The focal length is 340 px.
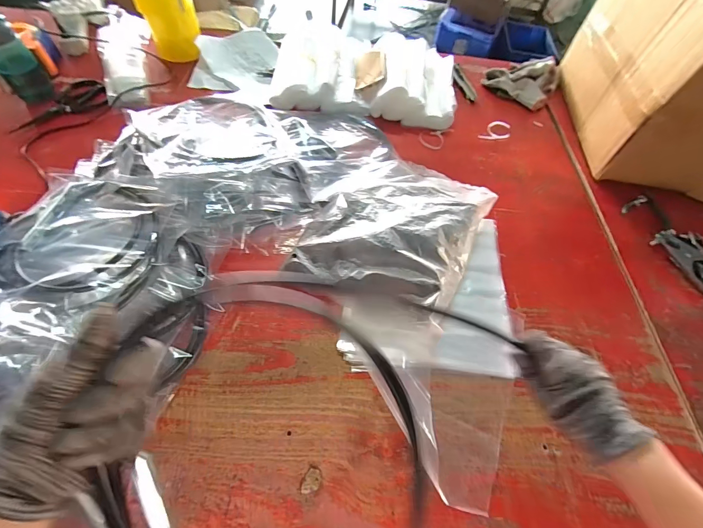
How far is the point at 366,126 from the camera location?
31.05 inches

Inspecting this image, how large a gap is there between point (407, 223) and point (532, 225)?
0.976ft

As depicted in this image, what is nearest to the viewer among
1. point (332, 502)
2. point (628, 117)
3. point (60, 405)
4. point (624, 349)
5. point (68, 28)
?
point (60, 405)

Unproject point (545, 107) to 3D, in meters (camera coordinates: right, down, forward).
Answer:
(0.518, -0.415, 0.900)

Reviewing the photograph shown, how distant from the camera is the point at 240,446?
0.43 meters

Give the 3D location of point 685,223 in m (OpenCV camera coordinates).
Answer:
(0.735, -0.090, 0.743)

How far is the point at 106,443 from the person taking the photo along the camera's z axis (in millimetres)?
220

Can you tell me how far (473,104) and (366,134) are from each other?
12.79 inches

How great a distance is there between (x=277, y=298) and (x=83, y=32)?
86.5 centimetres

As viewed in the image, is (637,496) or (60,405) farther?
(637,496)

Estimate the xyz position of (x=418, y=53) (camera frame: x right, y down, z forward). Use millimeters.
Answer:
(171, -535, 857)

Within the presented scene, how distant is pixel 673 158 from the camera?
0.88 m

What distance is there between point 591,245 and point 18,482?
81.7 centimetres

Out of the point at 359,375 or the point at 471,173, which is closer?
the point at 359,375

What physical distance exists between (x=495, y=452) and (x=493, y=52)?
2.44 meters

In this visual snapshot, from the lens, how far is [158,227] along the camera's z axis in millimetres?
514

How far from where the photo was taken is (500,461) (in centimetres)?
44.7

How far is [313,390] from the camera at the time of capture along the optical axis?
0.48m

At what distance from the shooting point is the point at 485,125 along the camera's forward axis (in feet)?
2.70

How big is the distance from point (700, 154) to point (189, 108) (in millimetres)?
1188

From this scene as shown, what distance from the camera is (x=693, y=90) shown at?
31.68 inches

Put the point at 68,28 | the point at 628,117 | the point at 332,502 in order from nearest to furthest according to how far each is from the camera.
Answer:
the point at 332,502 < the point at 628,117 < the point at 68,28
